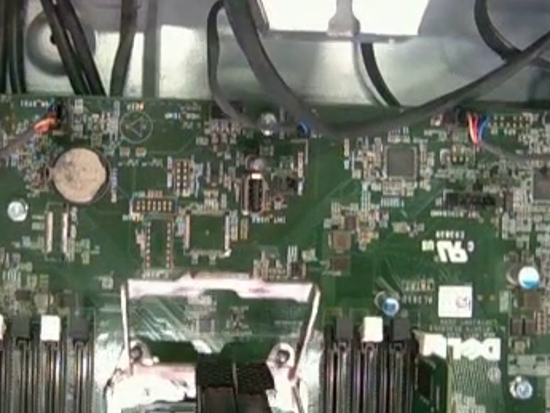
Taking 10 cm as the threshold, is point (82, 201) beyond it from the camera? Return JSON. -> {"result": true}
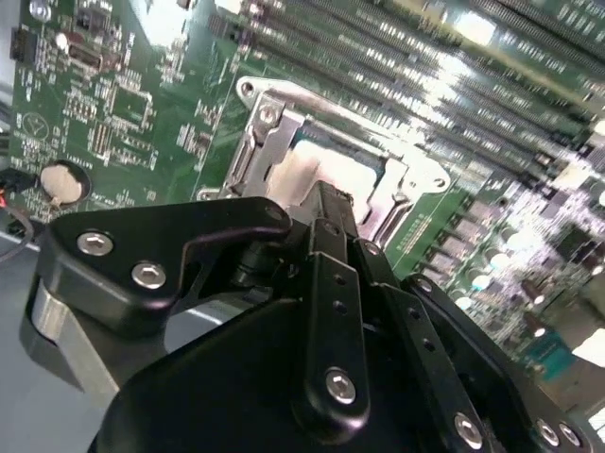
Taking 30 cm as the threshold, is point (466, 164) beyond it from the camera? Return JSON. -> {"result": false}
